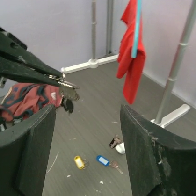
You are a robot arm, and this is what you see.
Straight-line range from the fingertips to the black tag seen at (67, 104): seventeen centimetres.
